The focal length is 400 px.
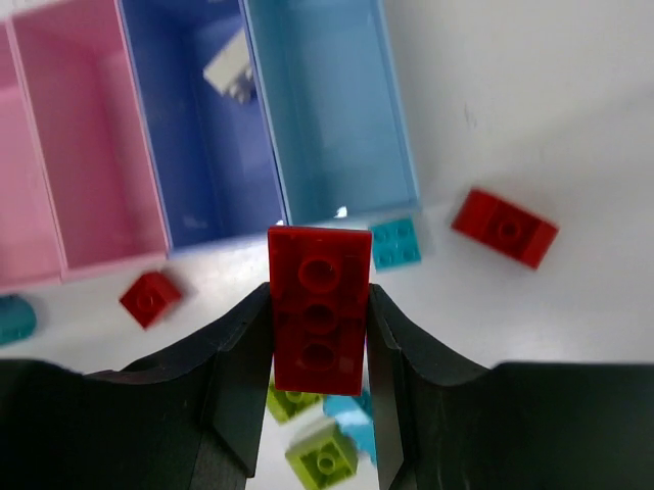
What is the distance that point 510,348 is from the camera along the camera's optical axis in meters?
0.280

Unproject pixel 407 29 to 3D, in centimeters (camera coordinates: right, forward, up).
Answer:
(4.9, 27.6, 14.8)

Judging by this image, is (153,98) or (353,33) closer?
(153,98)

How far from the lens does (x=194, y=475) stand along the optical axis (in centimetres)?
7.0

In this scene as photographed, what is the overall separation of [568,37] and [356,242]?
24.2 cm

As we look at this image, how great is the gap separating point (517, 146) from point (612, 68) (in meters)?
0.076

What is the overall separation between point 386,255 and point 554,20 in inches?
7.50

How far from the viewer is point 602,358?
0.271 metres

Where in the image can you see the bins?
(264,123)

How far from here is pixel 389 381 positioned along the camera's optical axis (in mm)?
75

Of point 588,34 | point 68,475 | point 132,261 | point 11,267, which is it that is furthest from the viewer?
point 11,267

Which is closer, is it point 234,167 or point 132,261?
point 132,261

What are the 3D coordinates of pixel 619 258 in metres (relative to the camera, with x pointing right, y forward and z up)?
(0.189, 0.265, -0.011)

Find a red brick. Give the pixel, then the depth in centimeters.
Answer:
(320,276), 12.8 centimeters

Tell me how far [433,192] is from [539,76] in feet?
0.337

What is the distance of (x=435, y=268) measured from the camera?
0.931 feet

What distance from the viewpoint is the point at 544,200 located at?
0.270m

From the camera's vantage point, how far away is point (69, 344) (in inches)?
13.16

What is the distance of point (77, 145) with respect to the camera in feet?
0.902
